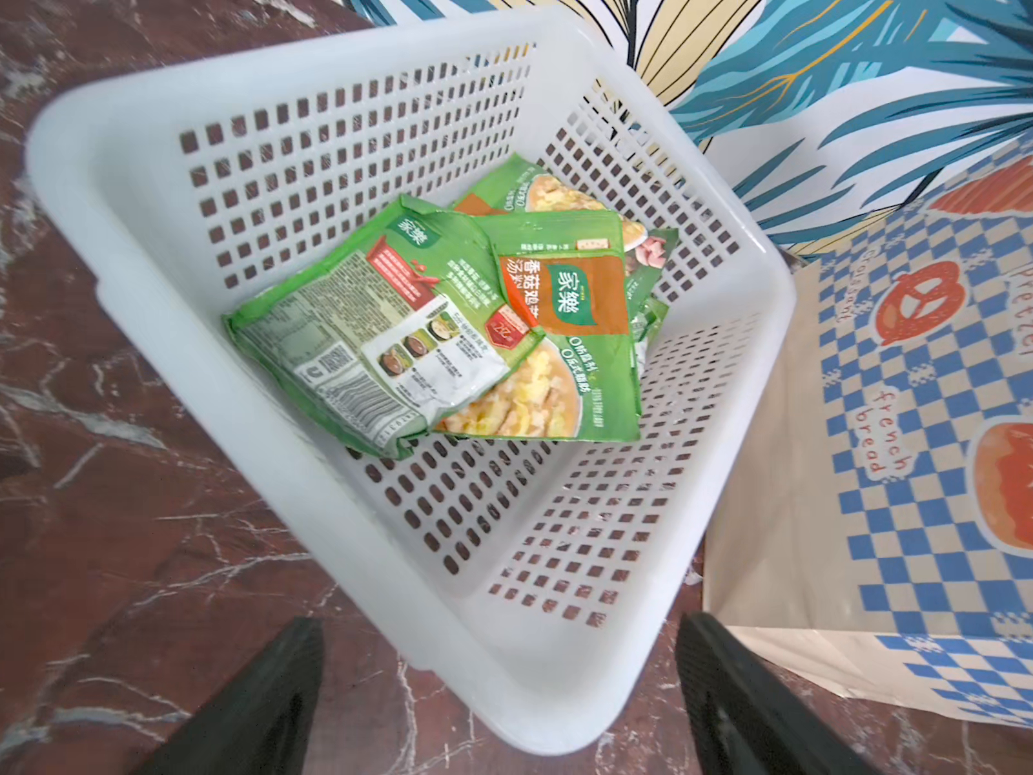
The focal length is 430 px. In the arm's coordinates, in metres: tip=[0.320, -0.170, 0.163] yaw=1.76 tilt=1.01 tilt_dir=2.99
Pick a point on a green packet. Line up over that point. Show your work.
Green packet: at (390, 332)
Spot straight below the gripper: (433, 626)
Error right in the image ≈ -0.004 m
Error up in the image ≈ 0.141 m
Image right, in the arm's axes = (cos(yaw), sin(yaw)) = (cos(1.76), sin(1.76)) = (-0.188, 0.982)
Image up, in the arm's axes = (-sin(yaw), cos(yaw)) = (-0.982, -0.188)
Move = error right * image right + error up * image up = -0.004 * (-0.188, 0.982) + 0.141 * (-0.982, -0.188) = (-0.138, -0.030) m
New position = tip + move = (0.320, -0.170) + (-0.138, -0.030) = (0.182, -0.200) m
Distance to move = sqrt((-0.138)^2 + (-0.030)^2) = 0.141 m
Lined up before the move (within 0.02 m)? 0.141 >= 0.02, so no
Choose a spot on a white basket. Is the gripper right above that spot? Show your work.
White basket: at (511, 555)
Spot straight below the gripper: (433, 626)
Error right in the image ≈ 0.076 m
Error up in the image ≈ 0.030 m
Image right, in the arm's axes = (cos(yaw), sin(yaw)) = (cos(1.76), sin(1.76)) = (-0.188, 0.982)
Image up, in the arm's axes = (-sin(yaw), cos(yaw)) = (-0.982, -0.188)
Move = error right * image right + error up * image up = 0.076 * (-0.188, 0.982) + 0.030 * (-0.982, -0.188) = (-0.044, 0.069) m
New position = tip + move = (0.320, -0.170) + (-0.044, 0.069) = (0.276, -0.101) m
Distance to move = sqrt((-0.044)^2 + 0.069^2) = 0.082 m
Lined up (within 0.02 m)? 0.082 >= 0.02, so no
